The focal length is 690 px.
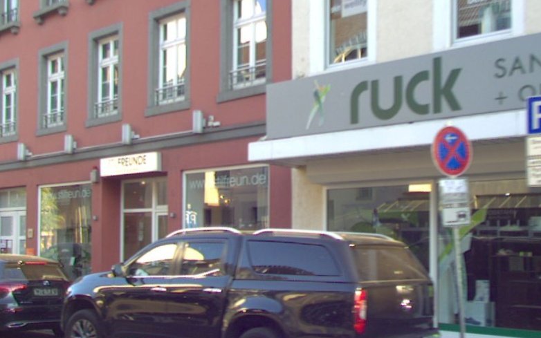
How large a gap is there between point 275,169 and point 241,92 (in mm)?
1721

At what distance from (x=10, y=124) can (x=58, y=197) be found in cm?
259

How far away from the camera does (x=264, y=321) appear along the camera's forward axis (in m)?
7.38

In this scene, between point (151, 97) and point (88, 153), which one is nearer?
point (151, 97)

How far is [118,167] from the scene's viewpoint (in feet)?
50.9

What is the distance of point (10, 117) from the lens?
775 inches

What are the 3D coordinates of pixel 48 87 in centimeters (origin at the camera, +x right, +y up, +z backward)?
(-586, 208, -1853)

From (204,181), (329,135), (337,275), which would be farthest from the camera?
(204,181)

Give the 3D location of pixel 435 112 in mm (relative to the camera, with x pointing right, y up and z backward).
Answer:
(2204, 728, -9264)

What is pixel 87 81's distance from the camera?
17.0m

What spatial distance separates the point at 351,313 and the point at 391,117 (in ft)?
13.3

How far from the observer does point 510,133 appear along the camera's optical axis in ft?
27.7

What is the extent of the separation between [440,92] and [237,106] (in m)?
5.15

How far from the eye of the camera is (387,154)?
10.5 metres

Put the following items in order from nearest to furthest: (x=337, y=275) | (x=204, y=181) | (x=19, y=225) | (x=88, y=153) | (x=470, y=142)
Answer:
(x=337, y=275), (x=470, y=142), (x=204, y=181), (x=88, y=153), (x=19, y=225)

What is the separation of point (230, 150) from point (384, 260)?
696 cm

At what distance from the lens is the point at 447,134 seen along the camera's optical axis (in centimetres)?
899

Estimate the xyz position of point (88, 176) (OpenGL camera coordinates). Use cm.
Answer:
(-437, -19, -1664)

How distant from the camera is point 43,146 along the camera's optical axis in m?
18.0

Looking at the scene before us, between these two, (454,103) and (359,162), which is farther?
(359,162)

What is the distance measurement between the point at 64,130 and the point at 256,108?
6.54 m

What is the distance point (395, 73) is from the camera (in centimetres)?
974
